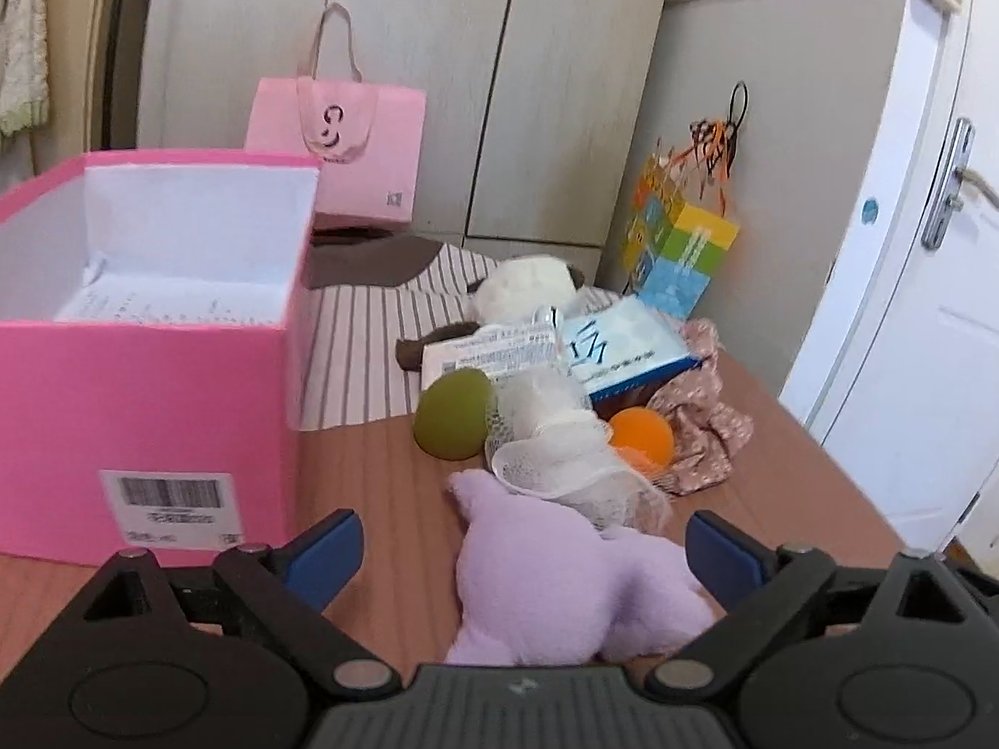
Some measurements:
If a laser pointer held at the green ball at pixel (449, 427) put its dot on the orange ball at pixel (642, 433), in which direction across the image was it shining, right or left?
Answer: Right.
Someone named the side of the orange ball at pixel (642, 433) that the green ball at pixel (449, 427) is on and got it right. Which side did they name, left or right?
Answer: Left.
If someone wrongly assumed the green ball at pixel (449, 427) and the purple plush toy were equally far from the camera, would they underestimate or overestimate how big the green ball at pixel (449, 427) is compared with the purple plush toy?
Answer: Underestimate.
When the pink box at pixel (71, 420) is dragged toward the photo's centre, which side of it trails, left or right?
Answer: Left.
